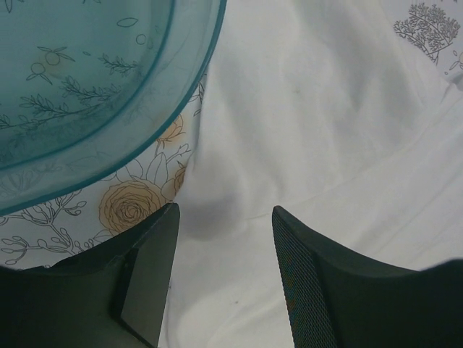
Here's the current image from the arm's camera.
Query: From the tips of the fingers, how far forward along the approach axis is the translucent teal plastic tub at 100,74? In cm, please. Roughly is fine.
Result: 6 cm.
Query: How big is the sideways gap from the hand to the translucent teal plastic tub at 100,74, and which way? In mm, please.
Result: Left by 67 mm.
